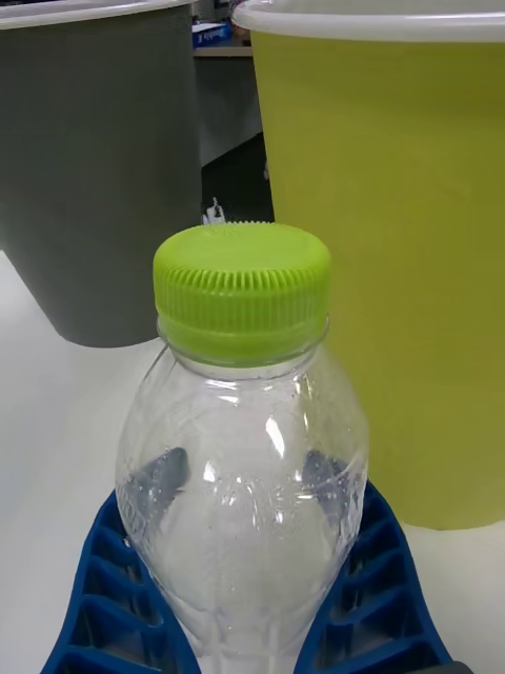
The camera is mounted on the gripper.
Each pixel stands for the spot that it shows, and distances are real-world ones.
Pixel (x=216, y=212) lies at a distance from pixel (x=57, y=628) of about 2132 millimeters.
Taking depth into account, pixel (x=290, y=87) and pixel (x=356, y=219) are 40 millimeters apart.
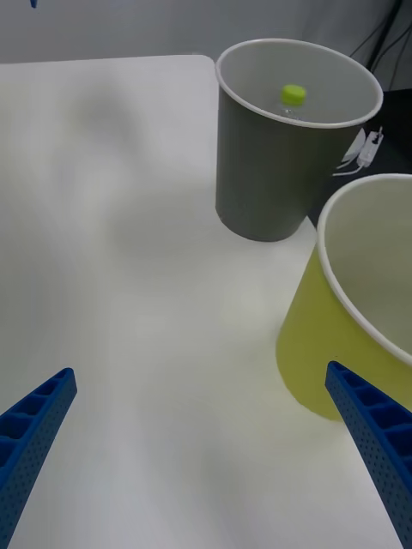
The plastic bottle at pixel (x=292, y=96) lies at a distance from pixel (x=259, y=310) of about 288 millimeters.
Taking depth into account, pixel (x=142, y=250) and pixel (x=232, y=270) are 144 millimeters apart.
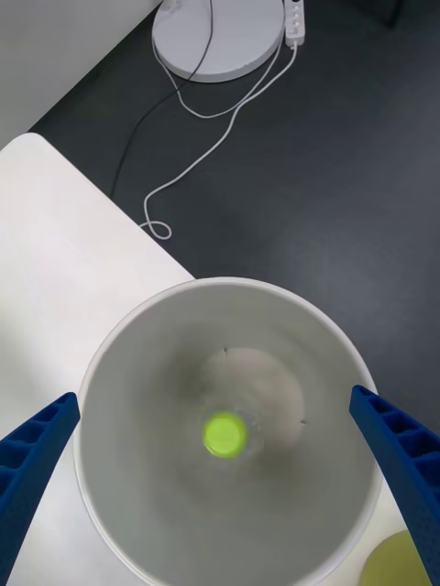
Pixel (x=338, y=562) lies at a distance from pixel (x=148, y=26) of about 2115 millimeters.
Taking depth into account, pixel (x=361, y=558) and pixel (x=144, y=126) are 1580 millimeters apart.
